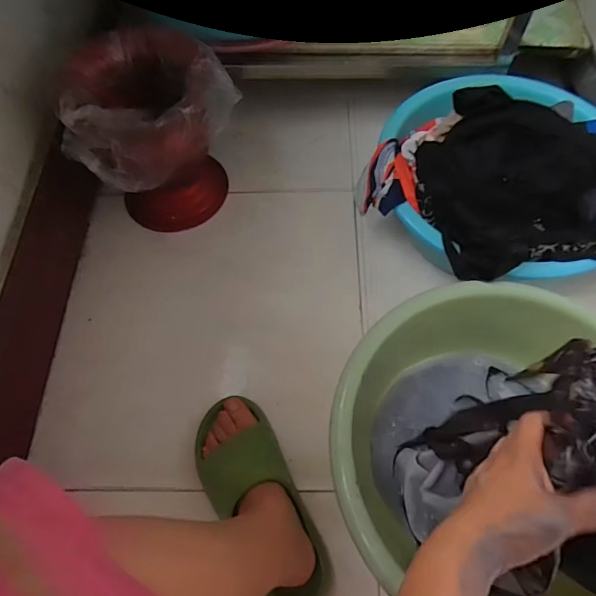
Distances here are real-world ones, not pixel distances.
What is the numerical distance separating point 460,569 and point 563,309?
37.1 centimetres

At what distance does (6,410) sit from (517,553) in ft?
1.96

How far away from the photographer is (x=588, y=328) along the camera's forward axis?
0.52 m

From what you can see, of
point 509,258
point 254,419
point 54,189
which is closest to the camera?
point 509,258

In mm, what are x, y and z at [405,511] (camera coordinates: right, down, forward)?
(134, 268, 535)

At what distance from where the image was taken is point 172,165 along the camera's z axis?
0.62 meters

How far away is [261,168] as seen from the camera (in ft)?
2.65

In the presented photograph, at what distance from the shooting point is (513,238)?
51.7cm

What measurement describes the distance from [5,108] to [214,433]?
0.54 m

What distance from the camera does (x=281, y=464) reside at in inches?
22.09

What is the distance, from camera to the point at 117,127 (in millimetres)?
544

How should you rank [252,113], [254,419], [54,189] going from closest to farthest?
[254,419] → [54,189] → [252,113]

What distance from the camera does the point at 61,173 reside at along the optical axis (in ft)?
2.32

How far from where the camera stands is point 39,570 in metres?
0.18

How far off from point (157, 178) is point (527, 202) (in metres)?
0.49

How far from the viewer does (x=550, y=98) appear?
26.29 inches

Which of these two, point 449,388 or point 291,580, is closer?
point 291,580

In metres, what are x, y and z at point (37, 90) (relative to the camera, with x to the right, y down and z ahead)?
(-0.420, -0.335, 0.691)

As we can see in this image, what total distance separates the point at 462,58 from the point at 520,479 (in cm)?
68.5

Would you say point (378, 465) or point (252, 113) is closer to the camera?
point (378, 465)

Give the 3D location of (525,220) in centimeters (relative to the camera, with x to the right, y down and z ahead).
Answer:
(27.6, -9.5, 52.0)

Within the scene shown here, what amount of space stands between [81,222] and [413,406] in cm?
62.3

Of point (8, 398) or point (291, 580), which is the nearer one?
point (291, 580)
